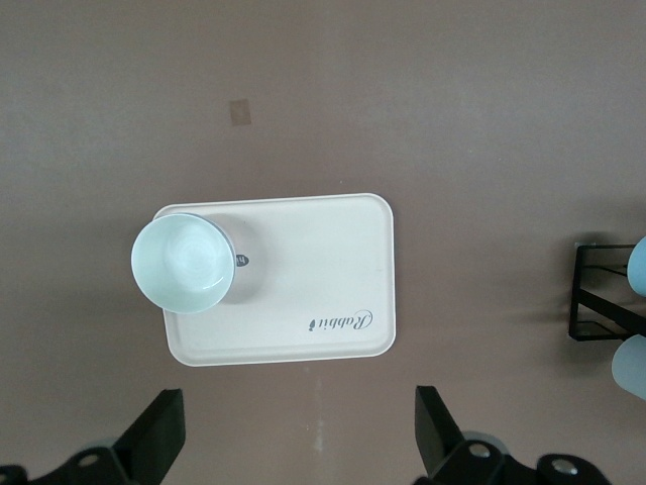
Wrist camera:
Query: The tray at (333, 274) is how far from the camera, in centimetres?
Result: around 51.7 centimeters
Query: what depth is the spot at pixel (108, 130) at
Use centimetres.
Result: around 47.9 centimeters
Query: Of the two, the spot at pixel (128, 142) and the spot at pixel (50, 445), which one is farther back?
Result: the spot at pixel (50, 445)
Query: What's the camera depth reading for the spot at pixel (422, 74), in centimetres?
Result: around 46.9 centimeters
